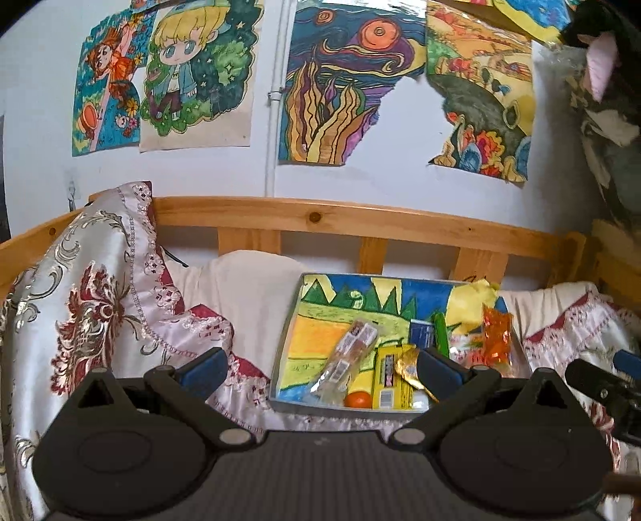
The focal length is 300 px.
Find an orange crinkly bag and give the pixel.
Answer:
[497,341]

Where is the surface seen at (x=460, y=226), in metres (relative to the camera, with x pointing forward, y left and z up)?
(0.491, -0.250, 0.094)

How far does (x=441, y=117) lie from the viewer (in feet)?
1.56

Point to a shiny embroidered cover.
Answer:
[92, 305]

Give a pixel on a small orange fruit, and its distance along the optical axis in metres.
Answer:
(357,400), 0.325 metres

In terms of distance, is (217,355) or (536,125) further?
(536,125)

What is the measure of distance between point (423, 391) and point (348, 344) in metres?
0.12

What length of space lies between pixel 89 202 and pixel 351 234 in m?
0.53

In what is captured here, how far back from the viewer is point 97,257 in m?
0.29

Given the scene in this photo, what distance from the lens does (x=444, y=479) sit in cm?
4.4

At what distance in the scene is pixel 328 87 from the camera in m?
0.46

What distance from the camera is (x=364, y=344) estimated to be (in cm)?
39.0

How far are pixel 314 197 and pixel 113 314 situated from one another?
40.7cm

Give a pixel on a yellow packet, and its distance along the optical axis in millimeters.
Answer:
(391, 381), 357 millimeters

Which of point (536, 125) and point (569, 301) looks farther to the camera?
point (536, 125)

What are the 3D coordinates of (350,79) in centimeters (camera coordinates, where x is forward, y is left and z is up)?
(45.5, -5.2, 36.6)

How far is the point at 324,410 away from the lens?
1.061ft

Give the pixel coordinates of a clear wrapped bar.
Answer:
(349, 349)

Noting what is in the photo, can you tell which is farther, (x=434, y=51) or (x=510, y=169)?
(x=510, y=169)

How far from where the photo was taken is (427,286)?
1.641ft

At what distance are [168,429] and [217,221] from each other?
1.635ft

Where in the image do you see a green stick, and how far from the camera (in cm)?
(441, 333), 40.2 cm

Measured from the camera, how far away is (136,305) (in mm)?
364
